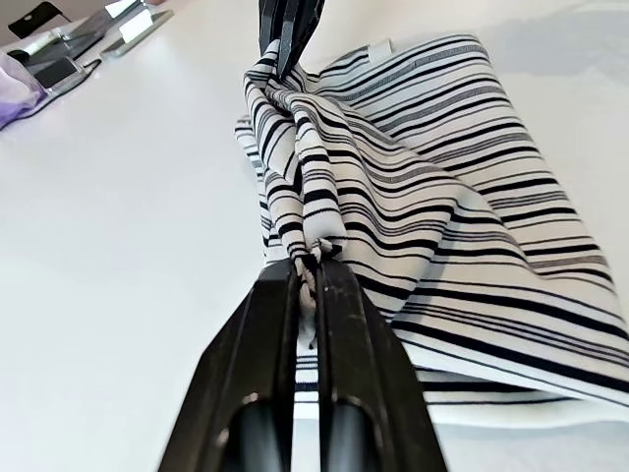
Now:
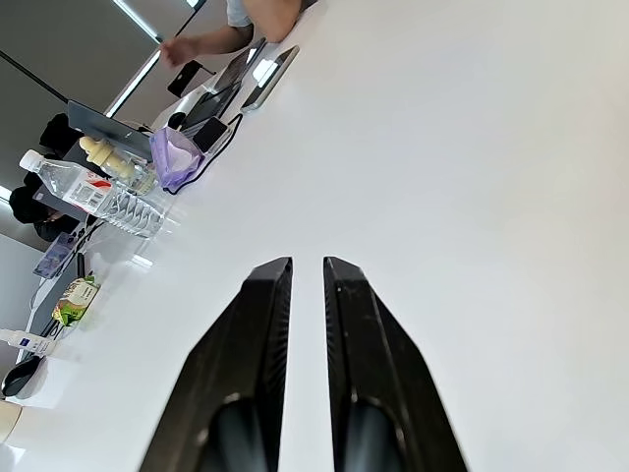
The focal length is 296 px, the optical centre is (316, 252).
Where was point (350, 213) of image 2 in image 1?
[192, 145]
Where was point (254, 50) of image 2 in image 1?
[123, 7]
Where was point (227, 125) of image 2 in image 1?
[81, 68]
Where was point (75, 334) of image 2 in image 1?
out of view
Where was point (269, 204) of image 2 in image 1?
[117, 137]
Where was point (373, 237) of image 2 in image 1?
[207, 160]
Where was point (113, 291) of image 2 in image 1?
out of view
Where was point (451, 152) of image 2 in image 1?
hidden
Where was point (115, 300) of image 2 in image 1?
out of view
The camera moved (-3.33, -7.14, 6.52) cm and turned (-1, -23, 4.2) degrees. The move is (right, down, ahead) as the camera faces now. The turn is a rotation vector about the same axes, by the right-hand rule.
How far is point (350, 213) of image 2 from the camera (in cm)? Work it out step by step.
In image 1: (192, 145)
Lens distortion: small
Corrected for the turn = (192, 145) rotated by (1, 23, -4.2) degrees = (310, 153)
Shift in y = 153 - 213 = -60 px
Pixels from centre = 153 - 252 = -99 px
Depth = (focal length × move down - pixels from centre × move ahead) / shift = (296 × (-7.14) - (-99) × 6.52) / (-60) = (-2113.44 - (-645.48)) / (-60) = -1467.96 / (-60) = 24.5 cm
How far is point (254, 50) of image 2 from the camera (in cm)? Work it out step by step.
In image 1: (123, 7)
Lens distortion: small
Corrected for the turn = (123, 7) rotated by (1, 23, -4.2) degrees = (248, 47)
Shift in x = 248 - 254 = -6 px, too small to triangulate
Estimated depth ≈ 89.7 cm
